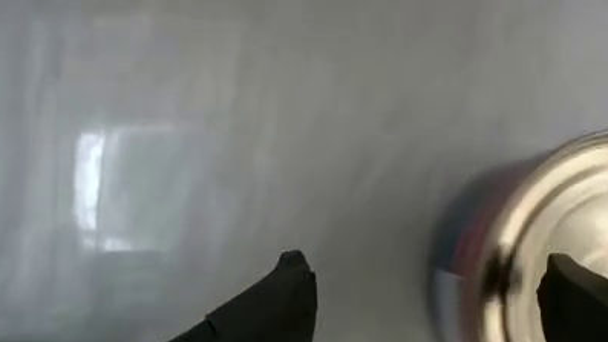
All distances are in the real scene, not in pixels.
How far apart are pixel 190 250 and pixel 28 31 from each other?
7.2 cm

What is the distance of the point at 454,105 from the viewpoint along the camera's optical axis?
0.514ft

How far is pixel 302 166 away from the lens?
15.0 centimetres

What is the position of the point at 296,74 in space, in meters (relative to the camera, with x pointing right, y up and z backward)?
(-0.002, 0.029, -0.152)

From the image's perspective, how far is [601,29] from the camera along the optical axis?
0.541ft

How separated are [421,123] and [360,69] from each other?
25 mm

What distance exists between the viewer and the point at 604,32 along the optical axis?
0.542 ft

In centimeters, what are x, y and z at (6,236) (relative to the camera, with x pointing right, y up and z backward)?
(-7.6, -1.7, -14.0)

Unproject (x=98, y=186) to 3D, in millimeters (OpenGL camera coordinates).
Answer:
(-55, -4, -144)

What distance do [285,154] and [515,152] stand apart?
7.6 centimetres

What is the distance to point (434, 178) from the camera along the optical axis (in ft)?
0.504

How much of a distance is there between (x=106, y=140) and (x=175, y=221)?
0.094 ft

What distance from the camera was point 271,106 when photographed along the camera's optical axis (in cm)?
15.0

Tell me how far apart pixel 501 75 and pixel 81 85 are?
0.414 ft

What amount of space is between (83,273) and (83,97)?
0.047 metres

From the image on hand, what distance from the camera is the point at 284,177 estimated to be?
0.489 feet

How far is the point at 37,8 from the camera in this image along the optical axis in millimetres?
146

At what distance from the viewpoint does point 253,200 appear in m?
0.147
